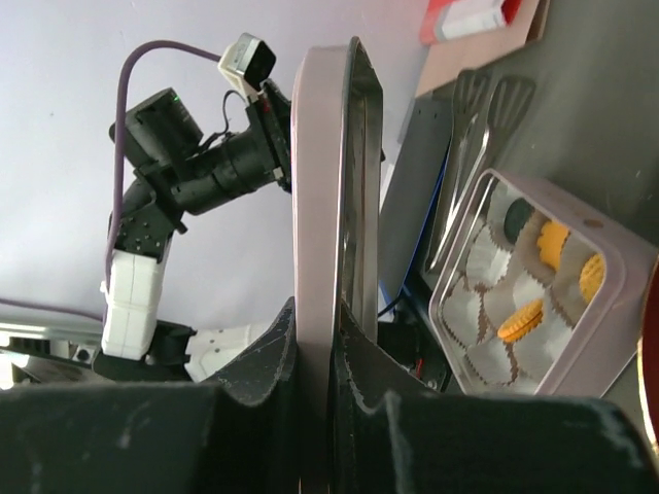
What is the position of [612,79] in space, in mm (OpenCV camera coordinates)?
(228, -138, 322)

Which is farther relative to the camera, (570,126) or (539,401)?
(570,126)

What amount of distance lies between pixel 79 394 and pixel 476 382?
0.408m

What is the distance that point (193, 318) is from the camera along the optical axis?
88.8cm

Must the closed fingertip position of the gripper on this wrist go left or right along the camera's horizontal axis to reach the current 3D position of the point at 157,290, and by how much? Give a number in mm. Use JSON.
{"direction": "left", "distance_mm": 202}

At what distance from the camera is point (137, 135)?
1.205 ft

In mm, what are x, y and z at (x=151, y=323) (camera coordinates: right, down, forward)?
(-225, 93, 509)

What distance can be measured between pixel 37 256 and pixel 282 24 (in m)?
0.642

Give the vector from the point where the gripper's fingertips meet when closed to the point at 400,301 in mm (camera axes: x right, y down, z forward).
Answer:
(119, 62, 508)

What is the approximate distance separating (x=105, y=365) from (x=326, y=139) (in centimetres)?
54.7

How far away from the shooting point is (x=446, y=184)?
0.540 m

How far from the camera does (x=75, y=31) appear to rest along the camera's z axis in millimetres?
657

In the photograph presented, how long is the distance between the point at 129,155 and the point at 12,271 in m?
0.604

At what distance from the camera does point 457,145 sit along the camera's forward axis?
0.526 metres

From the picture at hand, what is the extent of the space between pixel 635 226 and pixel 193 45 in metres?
0.696

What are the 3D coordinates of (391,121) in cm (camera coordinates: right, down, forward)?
(12.1, -24.9, 78.0)

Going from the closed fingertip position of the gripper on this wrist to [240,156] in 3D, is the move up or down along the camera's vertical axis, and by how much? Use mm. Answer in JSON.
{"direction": "up", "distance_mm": 109}

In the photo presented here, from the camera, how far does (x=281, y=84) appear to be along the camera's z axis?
0.734 m

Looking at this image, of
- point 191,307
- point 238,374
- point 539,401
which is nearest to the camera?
point 539,401

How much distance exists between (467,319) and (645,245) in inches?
7.40

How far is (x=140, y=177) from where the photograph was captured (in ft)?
1.280

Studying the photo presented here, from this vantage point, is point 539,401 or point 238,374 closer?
point 539,401

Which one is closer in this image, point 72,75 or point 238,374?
point 238,374

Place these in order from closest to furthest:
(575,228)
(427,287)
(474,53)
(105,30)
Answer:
(575,228) → (474,53) → (427,287) → (105,30)

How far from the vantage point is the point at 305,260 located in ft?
0.316

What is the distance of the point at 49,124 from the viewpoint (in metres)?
0.701

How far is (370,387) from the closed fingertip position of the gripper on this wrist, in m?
0.115
